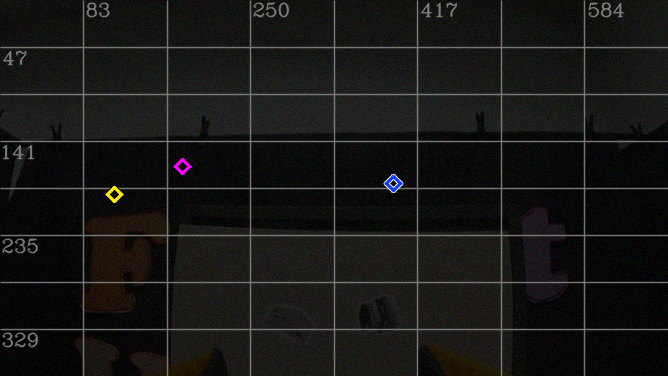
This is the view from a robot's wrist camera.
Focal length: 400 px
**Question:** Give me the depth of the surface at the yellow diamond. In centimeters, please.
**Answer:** 106 cm

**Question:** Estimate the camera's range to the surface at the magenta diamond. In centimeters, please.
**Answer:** 110 cm

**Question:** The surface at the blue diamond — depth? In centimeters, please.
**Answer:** 102 cm

